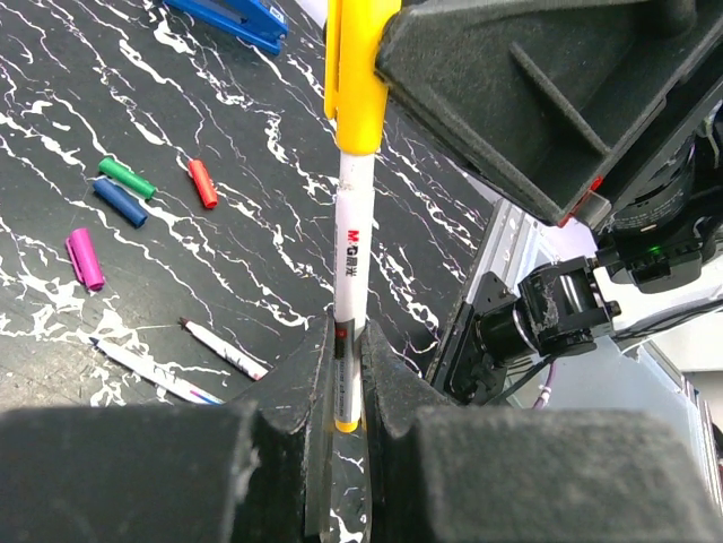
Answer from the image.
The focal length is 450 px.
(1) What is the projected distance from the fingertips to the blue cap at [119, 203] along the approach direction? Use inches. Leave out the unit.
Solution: 6.6
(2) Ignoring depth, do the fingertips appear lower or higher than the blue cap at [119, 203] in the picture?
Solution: lower
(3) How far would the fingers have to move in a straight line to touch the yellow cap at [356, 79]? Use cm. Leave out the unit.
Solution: 8.3
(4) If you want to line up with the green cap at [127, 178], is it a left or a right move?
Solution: left
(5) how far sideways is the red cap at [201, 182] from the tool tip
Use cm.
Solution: left 12.8
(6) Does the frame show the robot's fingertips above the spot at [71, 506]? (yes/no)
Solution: yes
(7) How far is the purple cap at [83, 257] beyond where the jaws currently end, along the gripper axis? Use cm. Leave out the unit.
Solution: 11.5
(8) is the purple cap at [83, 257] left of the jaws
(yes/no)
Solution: yes
